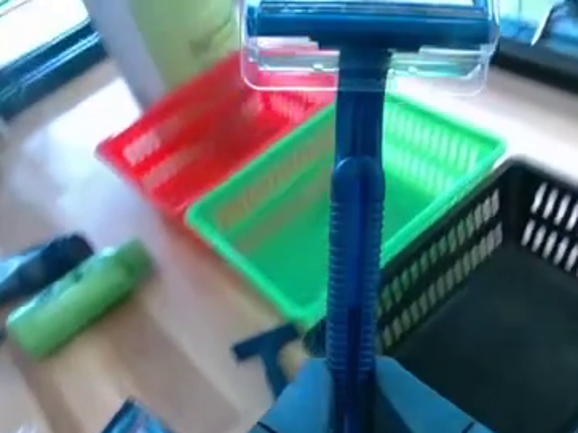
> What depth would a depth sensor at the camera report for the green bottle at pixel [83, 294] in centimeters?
I'd estimate 32.9 centimetres.
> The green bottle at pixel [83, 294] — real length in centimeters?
Approximately 9.5 centimetres.
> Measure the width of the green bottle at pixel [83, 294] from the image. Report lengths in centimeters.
Looks like 3.3 centimetres.
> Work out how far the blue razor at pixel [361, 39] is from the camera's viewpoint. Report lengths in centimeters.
Approximately 7.9 centimetres.
